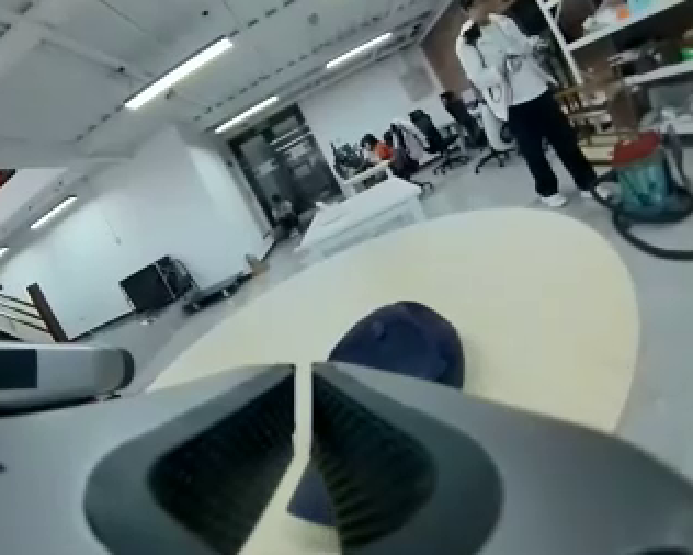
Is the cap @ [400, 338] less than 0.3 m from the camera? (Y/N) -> N
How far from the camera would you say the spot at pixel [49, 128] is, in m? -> 2.506 m
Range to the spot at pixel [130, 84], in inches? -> 107.6 in
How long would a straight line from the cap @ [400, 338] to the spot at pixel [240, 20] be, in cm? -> 381.9 cm
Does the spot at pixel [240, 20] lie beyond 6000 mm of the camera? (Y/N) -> N
